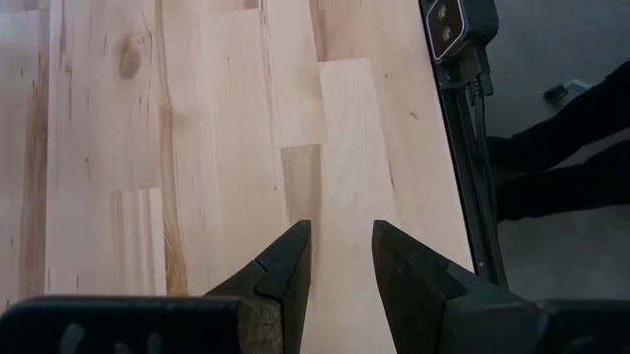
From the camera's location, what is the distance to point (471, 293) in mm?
60

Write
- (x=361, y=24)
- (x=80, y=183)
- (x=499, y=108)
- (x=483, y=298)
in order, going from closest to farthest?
(x=483, y=298), (x=80, y=183), (x=361, y=24), (x=499, y=108)

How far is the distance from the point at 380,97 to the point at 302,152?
0.078 metres

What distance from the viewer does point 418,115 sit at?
25.7 centimetres

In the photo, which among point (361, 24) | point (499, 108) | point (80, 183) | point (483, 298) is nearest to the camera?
point (483, 298)

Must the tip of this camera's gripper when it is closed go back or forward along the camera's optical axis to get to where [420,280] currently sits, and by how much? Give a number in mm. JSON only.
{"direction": "back", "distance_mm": 41}

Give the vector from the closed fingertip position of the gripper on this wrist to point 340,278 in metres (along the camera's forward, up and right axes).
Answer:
(0.125, -0.054, 0.007)

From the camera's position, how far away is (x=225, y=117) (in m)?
0.255

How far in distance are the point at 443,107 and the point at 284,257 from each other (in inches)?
8.92

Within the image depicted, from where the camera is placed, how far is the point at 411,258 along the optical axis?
0.077m

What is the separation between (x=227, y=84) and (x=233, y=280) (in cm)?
22.6

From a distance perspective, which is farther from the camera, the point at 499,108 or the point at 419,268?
the point at 499,108

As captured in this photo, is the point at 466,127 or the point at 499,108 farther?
the point at 499,108

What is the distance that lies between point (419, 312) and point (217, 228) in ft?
0.642

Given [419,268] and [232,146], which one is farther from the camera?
[232,146]

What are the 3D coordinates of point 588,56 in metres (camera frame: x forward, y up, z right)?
(1.134, 0.445, 0.973)

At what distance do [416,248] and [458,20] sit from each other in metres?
0.202

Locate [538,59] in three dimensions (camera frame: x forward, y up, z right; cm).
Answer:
(113.2, 43.3, 79.5)

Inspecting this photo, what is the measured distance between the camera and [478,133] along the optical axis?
0.243 metres

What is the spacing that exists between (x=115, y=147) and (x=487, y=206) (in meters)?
0.293

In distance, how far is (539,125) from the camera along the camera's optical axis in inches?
37.62

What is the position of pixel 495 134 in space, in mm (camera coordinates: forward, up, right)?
(1085, 157, 610)

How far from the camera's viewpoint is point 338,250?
0.238 m

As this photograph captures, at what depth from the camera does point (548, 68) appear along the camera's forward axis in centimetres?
112.5

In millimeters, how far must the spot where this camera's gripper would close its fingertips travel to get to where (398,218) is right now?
143

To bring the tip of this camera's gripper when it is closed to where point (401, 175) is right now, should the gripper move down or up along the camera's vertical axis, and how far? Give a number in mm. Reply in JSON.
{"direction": "up", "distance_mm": 23}

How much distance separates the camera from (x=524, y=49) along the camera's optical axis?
3.738ft
